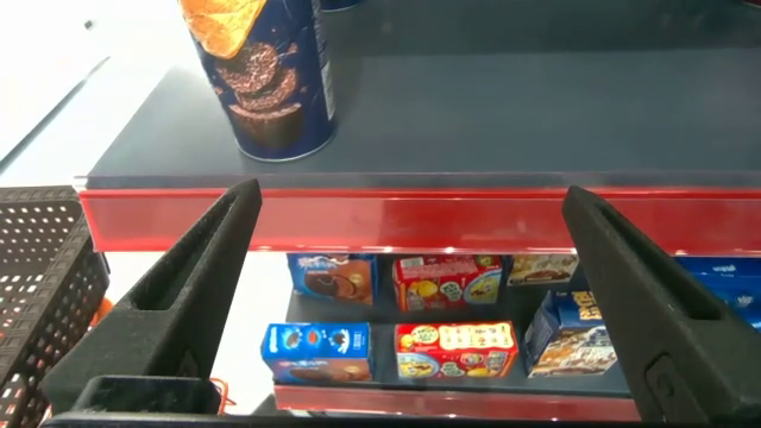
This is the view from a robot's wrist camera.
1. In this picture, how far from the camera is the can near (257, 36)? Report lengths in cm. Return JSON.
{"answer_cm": 17}
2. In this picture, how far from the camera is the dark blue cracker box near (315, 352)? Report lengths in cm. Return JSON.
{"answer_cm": 47}
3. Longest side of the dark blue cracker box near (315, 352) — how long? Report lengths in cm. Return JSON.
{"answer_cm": 13}
